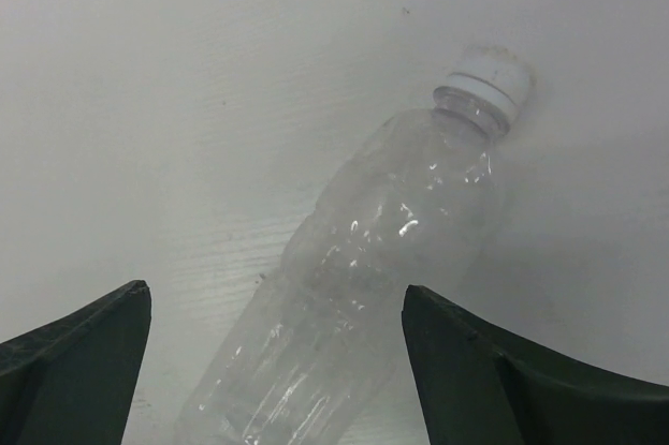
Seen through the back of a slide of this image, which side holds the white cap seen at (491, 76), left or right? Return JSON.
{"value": "left"}
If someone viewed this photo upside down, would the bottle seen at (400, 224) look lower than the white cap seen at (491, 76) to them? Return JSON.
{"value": "no"}
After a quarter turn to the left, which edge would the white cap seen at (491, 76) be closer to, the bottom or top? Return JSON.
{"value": "top"}
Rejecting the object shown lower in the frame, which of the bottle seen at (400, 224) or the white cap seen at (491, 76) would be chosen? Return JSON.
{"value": "the white cap"}
